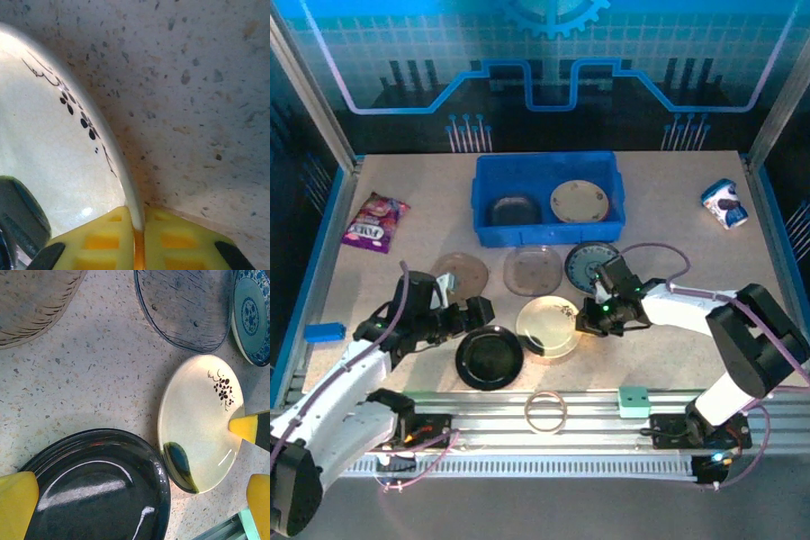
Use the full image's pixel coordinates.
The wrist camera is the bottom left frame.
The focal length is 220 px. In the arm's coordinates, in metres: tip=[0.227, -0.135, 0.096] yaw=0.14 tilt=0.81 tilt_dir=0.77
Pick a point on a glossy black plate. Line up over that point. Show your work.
Glossy black plate: pixel (99, 489)
Spot straight below the gripper: (72, 452)
Error right in the picture: about 0.026 m
Error up in the picture: about -0.037 m
Picture right, in the arm's axes = (cos(yaw), sin(yaw)) = (cos(0.14), sin(0.14)) = (0.990, 0.140)
Picture up, in the arm's axes = (-sin(yaw), cos(yaw)) = (-0.140, 0.990)
Move = error right * picture right + error up * picture up = 0.026 * (0.990, 0.140) + (-0.037) * (-0.140, 0.990) = (0.031, -0.033) m
New position = tip + move = (0.227, -0.135) + (0.031, -0.033) = (0.258, -0.168) m
Distance to move = sqrt(0.031^2 + (-0.033)^2) = 0.045 m
Lined up to begin with (within 0.02 m)? 0.045 >= 0.02, so no
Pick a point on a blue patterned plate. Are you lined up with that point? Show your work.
Blue patterned plate: pixel (254, 312)
Spot straight below the gripper: (72, 452)
Error right in the picture: about 0.282 m
Error up in the picture: about 0.164 m
Picture right, in the arm's axes = (cos(yaw), sin(yaw)) = (cos(0.14), sin(0.14)) = (0.990, 0.140)
Picture up, in the arm's axes = (-sin(yaw), cos(yaw)) = (-0.140, 0.990)
Move = error right * picture right + error up * picture up = 0.282 * (0.990, 0.140) + 0.164 * (-0.140, 0.990) = (0.256, 0.202) m
New position = tip + move = (0.227, -0.135) + (0.256, 0.202) = (0.483, 0.067) m
Distance to move = sqrt(0.256^2 + 0.202^2) = 0.326 m
Lined up (within 0.02 m)? 0.326 >= 0.02, so no
